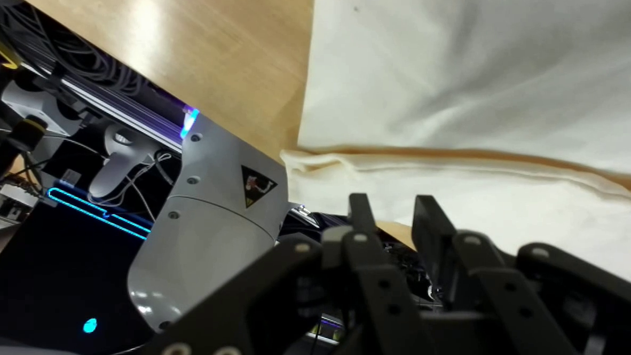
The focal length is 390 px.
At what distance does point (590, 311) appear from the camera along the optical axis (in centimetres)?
10.5

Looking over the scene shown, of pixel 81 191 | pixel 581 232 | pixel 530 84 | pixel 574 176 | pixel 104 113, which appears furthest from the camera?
pixel 81 191

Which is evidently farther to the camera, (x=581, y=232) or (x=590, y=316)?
(x=581, y=232)

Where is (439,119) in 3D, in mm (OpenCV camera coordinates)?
(51, -24, 159)

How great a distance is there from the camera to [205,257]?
0.34 meters

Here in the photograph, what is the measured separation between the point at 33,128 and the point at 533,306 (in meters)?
0.77

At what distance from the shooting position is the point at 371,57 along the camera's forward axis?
143 mm

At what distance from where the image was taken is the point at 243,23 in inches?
7.47

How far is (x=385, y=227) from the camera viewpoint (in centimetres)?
35.7

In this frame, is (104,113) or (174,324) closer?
(174,324)

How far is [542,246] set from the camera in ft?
0.40

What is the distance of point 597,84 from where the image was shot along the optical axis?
0.13 metres

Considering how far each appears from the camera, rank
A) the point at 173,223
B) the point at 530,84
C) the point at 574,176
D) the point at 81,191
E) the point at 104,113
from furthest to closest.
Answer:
the point at 81,191 → the point at 104,113 → the point at 173,223 → the point at 574,176 → the point at 530,84

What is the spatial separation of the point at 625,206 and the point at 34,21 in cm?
51.5

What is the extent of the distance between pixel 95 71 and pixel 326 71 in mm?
345

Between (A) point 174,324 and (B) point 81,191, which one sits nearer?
(A) point 174,324

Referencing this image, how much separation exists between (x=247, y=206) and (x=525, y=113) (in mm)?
254

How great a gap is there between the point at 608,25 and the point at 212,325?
0.450 feet

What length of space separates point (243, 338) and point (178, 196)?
292 millimetres

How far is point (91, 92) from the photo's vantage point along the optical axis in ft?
1.77

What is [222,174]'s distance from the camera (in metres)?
0.36

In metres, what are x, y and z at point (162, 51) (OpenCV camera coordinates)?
(-0.090, -0.074, 0.233)

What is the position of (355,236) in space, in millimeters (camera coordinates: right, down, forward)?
(13, 19, 127)
